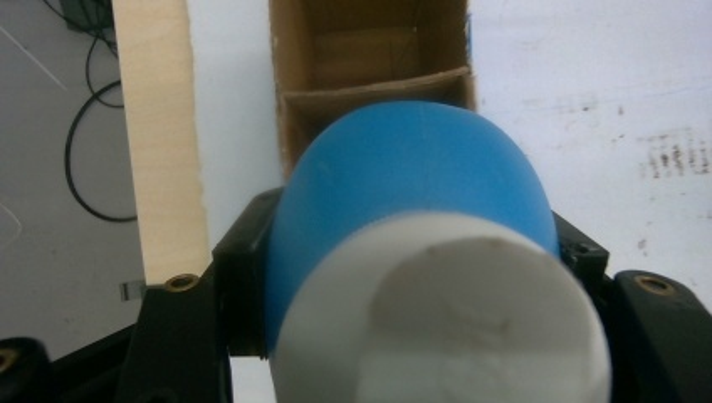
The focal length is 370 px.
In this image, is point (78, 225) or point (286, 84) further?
point (78, 225)

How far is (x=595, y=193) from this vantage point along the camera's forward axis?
339 millimetres

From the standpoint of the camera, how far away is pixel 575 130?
33.7 cm

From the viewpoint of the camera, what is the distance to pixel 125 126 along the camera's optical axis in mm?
1062

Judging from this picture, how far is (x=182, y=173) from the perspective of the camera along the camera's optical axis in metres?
0.38

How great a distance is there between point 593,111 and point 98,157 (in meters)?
1.24

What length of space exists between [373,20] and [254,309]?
314 mm

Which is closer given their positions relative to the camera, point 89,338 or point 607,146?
point 607,146

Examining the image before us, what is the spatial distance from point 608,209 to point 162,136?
0.45 metres

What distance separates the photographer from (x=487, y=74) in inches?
13.36

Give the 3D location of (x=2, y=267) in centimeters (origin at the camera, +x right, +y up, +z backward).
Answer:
(-108.6, -20.3, -111.2)

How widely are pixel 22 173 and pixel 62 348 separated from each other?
0.55 meters

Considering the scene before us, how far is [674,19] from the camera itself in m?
0.33

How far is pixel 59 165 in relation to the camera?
1087 mm

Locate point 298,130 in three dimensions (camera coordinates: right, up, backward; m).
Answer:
(-0.033, 0.041, -0.207)

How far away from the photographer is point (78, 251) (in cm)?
109.8
